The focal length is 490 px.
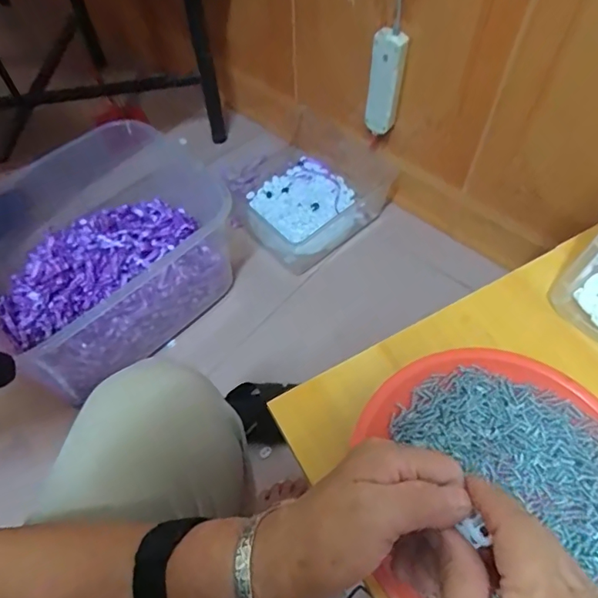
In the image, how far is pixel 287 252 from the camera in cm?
105.4

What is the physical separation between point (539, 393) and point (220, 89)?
113.2 cm

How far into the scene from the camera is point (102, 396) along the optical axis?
15.76 inches

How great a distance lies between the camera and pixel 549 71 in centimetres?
72.4

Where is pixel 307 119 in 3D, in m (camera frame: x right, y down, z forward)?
(0.019, -0.433, 1.181)

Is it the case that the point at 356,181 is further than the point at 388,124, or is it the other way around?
the point at 356,181

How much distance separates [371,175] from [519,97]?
51.1 cm

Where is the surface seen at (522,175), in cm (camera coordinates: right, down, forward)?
(40.4, -22.3, 88.6)

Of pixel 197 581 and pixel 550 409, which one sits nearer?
pixel 197 581

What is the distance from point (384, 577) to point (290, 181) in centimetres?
101.8

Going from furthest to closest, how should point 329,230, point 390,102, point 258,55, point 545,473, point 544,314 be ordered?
1. point 258,55
2. point 329,230
3. point 390,102
4. point 544,314
5. point 545,473

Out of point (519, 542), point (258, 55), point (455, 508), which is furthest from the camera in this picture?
point (258, 55)

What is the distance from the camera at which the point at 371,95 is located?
940 mm

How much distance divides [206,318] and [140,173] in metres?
0.48

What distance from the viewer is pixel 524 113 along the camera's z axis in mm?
795

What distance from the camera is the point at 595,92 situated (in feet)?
2.36

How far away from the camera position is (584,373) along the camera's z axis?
0.39 meters

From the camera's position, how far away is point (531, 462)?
1.125 feet

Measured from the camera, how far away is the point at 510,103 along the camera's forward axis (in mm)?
791

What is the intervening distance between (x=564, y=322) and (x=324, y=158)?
37.10 inches

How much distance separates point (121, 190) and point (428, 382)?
1119 mm

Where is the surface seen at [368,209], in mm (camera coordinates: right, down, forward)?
(156, -200, 1100)

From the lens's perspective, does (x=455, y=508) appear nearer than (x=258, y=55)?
Yes
